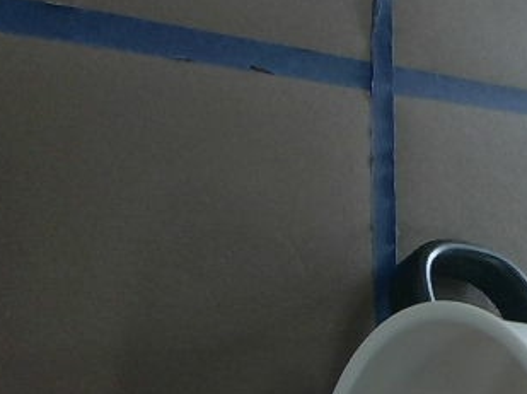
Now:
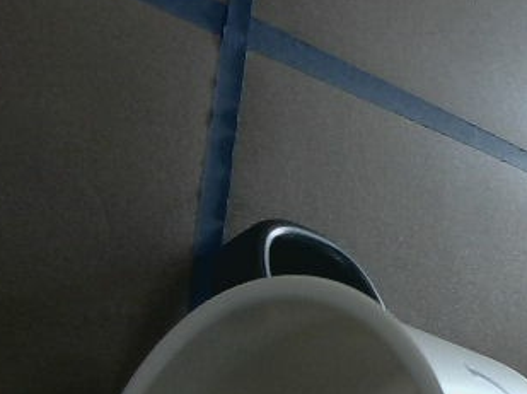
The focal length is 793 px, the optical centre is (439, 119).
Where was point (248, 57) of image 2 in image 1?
[395, 102]
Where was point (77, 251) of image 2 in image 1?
[283, 291]
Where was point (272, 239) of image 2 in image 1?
[432, 259]
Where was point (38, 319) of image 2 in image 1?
[262, 348]
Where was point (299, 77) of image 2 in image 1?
[443, 107]
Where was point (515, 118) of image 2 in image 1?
out of view
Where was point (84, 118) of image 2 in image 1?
[272, 186]
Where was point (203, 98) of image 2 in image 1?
[363, 146]
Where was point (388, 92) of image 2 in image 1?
out of view
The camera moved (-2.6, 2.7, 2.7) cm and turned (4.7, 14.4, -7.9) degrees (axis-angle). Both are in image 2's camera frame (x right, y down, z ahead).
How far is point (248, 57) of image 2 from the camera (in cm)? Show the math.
Match in image 1: (395, 102)
Lens distortion: small
With the camera's turn undone = (395, 102) rotated by (-4.7, -14.4, 7.9) degrees = (186, 148)
Disparity in y = 148 - 57 = 91 px
Pixels from centre = 148 - 119 = 29 px
Depth = (focal length × move down - pixels from centre × move ahead) / disparity = (793 × 2.7 - 29 × 2.7) / 91 = (2141.1 - 78.3) / 91 = 2062.8 / 91 = 22.7 cm
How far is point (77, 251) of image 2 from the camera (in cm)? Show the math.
Match in image 1: (283, 291)
Lens distortion: small
With the camera's turn undone = (283, 291) rotated by (-4.7, -14.4, 7.9) degrees = (24, 339)
Disparity in y = 339 - 251 = 88 px
Pixels from centre = 339 - 119 = 220 px
Depth = (focal length × move down - pixels from centre × move ahead) / disparity = (793 × 2.7 - 220 × 2.7) / 88 = (2141.1 - 594) / 88 = 1547.1 / 88 = 17.6 cm
